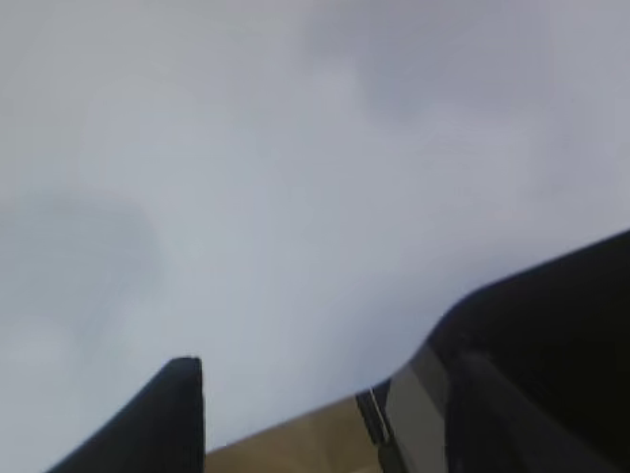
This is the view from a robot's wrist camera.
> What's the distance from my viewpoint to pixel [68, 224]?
The camera sees pixel [68, 224] at a depth of 11.3in.
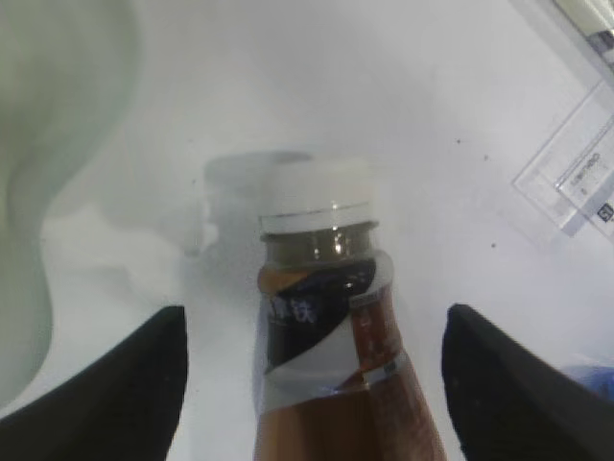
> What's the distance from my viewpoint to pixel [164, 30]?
The camera sees pixel [164, 30] at a depth of 5.8in.
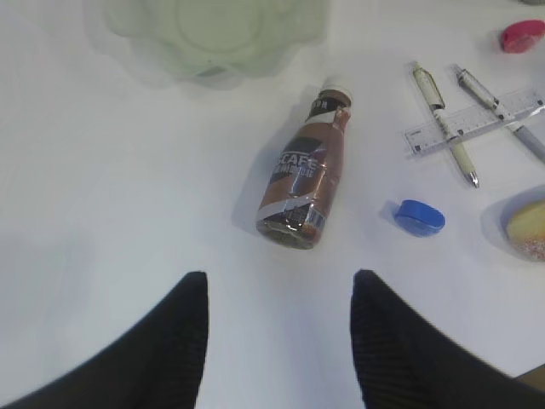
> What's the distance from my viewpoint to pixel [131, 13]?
The camera sees pixel [131, 13] at a depth of 16.1in.
